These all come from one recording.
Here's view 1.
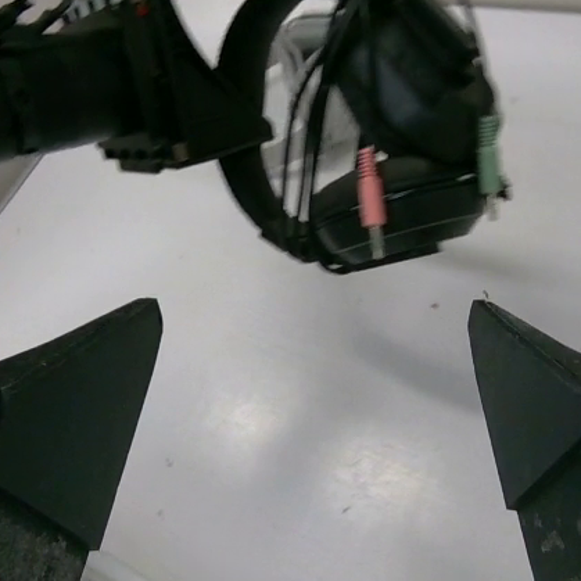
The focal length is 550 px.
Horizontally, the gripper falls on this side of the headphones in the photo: left
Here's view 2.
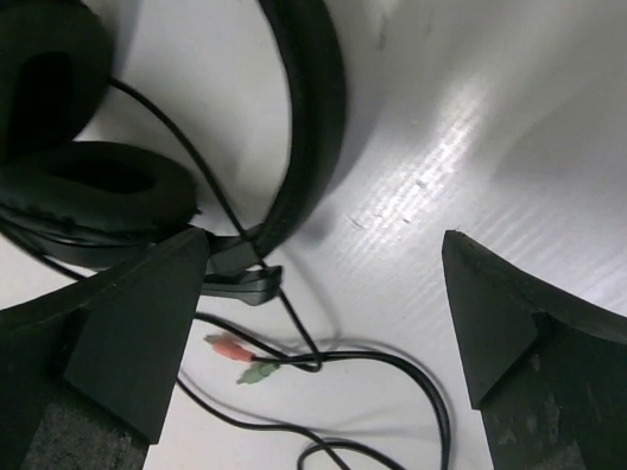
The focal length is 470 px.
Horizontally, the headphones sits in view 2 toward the left.
